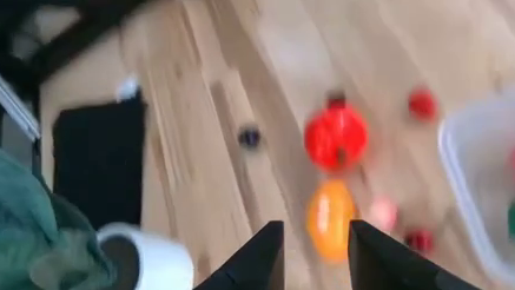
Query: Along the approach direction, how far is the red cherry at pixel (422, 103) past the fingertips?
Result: Something like 25 centimeters.
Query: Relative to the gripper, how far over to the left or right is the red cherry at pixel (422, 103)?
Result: Looks like 11 centimeters to the right.
